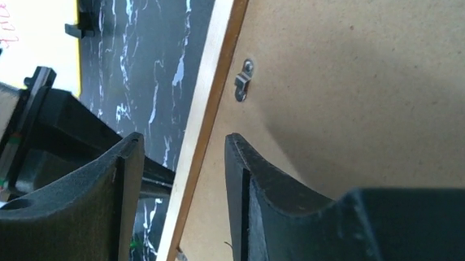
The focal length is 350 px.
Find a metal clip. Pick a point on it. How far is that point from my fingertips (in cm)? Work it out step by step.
Where the fingertips would meet: at (182, 139), depth ≈ 14.9 cm
Metal clip: at (244, 77), depth ≈ 17.0 cm
Ahead = object depth − fingertip depth = 17.0 − 14.9 = 2.1 cm
Right of the fingertips ≈ 2.9 cm
Down from the fingertips ≈ -2.7 cm
Total distance = √(ahead² + right² + down²) = √(2.1² + 2.9² + (-2.7)²) = 4.5 cm
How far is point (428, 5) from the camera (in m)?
0.094
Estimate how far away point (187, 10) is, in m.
0.237
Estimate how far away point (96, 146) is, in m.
0.220
